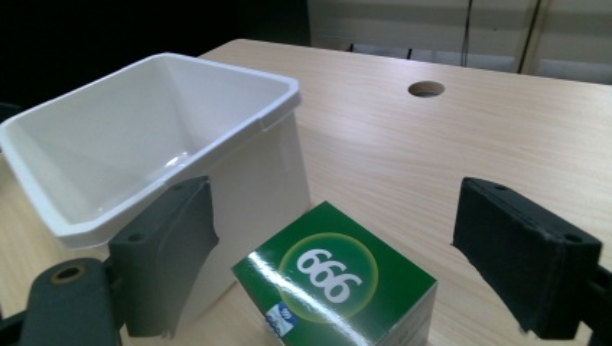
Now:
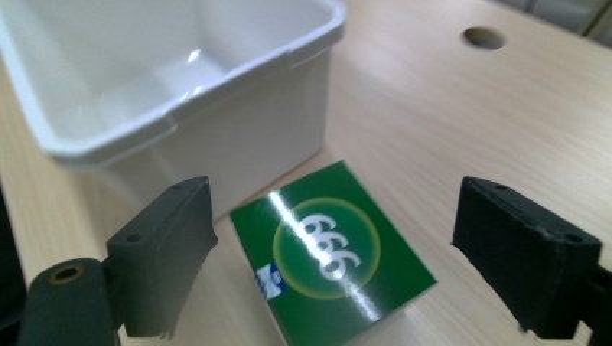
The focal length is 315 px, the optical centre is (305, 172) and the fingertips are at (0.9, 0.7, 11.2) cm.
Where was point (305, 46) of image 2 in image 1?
[271, 113]
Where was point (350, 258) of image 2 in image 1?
[351, 279]
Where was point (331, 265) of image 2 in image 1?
[335, 289]
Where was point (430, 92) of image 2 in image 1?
[394, 139]
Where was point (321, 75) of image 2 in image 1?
[291, 135]
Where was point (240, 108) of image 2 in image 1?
[226, 174]
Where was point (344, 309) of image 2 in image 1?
[355, 327]
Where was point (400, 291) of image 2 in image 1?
[404, 298]
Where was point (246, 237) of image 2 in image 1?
[251, 285]
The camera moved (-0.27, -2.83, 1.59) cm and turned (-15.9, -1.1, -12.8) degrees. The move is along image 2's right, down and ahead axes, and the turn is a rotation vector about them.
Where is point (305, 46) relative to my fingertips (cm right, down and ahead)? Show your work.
Same point in image 1: (271, 113)
Lens distortion: small
Without the rotation = (271, 113) rotated by (15.9, 1.1, 12.8) degrees = (300, 10)
Parallax in y = 10 - 46 = -36 px
Pixels from centre = 10 - 172 = -162 px
Depth = (focal length * move down - pixels from centre * move ahead) / parallax = (315 * (-2.83) - (-162) * 1.59) / (-36) = (-891.45 - (-257.58)) / (-36) = -633.87 / (-36) = 17.6 cm
Right of the camera = (x - centre x) * depth / focal length = (305 - 305) * 17.6 / 315 = 0.0 cm
Down from the camera = (y - centre y) * depth / focal length = (46 - 172) * 17.6 / 315 = -7.0 cm
From the fingertips = (right, down, depth) - fingertips = (0.0, -7.0, 17.6) - (0.9, 0.7, 11.2) = (-0.9, -7.7, 6.4) cm
Between the fingers? no
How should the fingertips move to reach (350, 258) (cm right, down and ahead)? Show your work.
Same point in image 1: (351, 279)
Lens distortion: small
Without the rotation = (351, 279) rotated by (15.9, 1.1, 12.8) degrees = (340, 196)
Parallax in y = 196 - 258 = -62 px
Pixels from centre = 196 - 172 = 24 px
Depth = (focal length * move down - pixels from centre * move ahead) / parallax = (315 * (-2.83) - 24 * 1.59) / (-62) = (-891.45 - 38.16) / (-62) = -929.61 / (-62) = 15.0 cm
Right of the camera = (x - centre x) * depth / focal length = (350 - 305) * 15.0 / 315 = 2.1 cm
Down from the camera = (y - centre y) * depth / focal length = (258 - 172) * 15.0 / 315 = 4.1 cm
From the fingertips = (right, down, depth) - fingertips = (2.1, 4.1, 15.0) - (0.9, 0.7, 11.2) = (1.2, 3.4, 3.8) cm
Between the fingers? no
